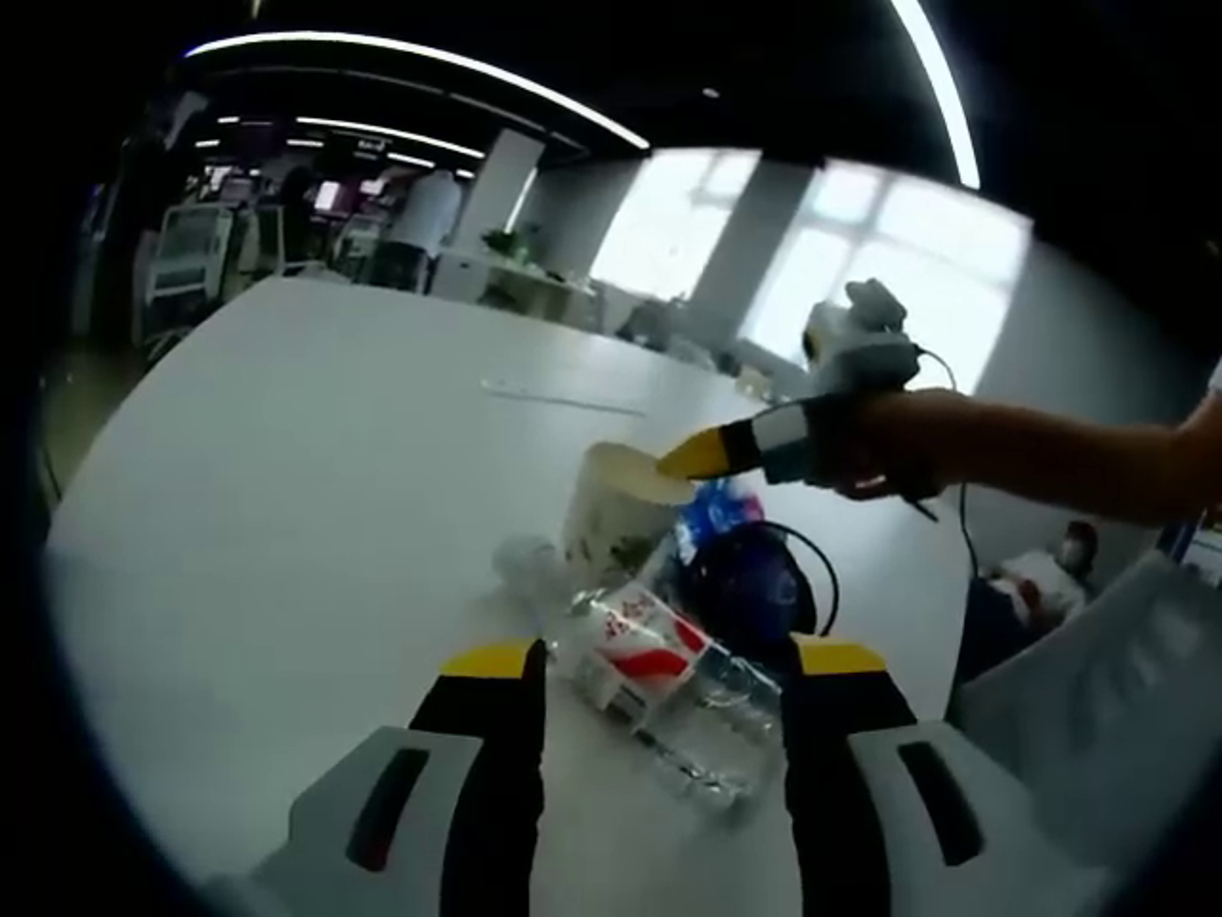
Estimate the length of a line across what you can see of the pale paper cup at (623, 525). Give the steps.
Real span ≈ 5.3 cm
Edges: (575, 488), (652, 547)
Span in the image = √((652 - 575)² + (547 - 488)²) = 97 px
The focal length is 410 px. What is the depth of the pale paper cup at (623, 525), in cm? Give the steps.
Distance = focal length · real span / span in the image = 410 · 5.3 / 97 = 22.4 cm
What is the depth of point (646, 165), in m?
3.659
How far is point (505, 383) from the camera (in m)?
0.500
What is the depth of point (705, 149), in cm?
311.2
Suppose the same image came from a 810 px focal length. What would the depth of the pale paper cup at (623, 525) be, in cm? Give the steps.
Distance = focal length · real span / span in the image = 810 · 5.3 / 97 = 44.3 cm
